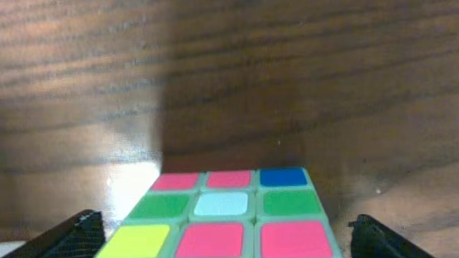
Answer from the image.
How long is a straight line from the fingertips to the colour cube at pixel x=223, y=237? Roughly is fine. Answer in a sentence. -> I'd put it at 0.02 meters.
